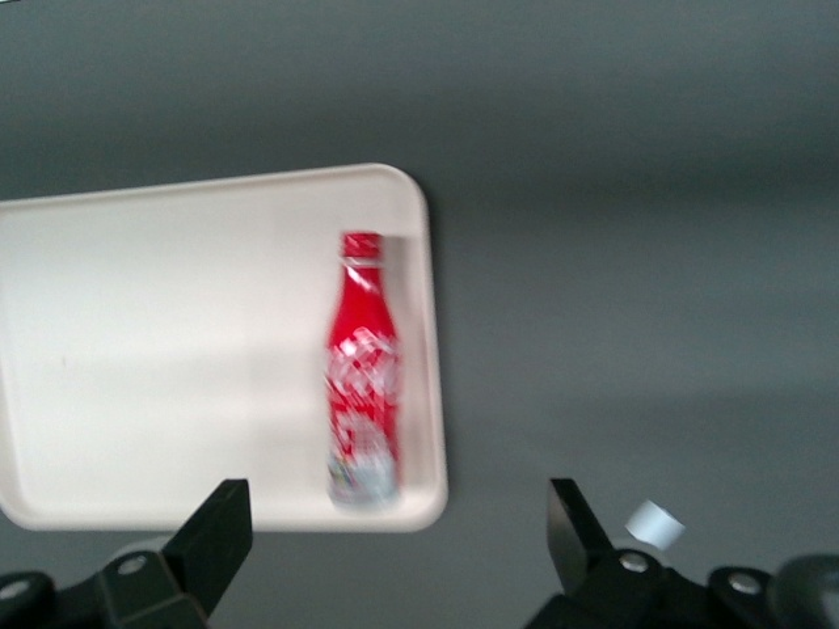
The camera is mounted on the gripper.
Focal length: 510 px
The depth of the bottle is 343 mm.
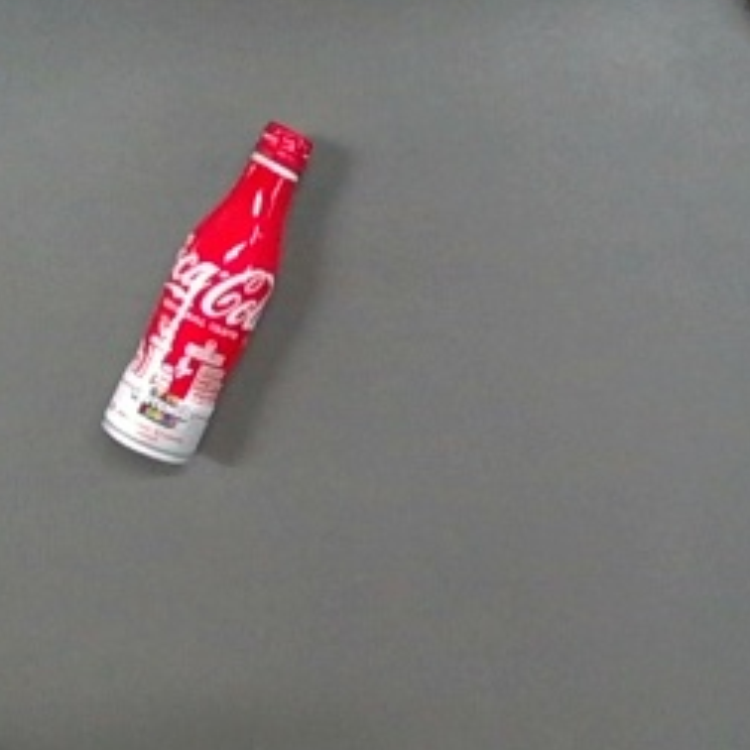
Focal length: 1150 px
The depth of the bottle is 592 mm.
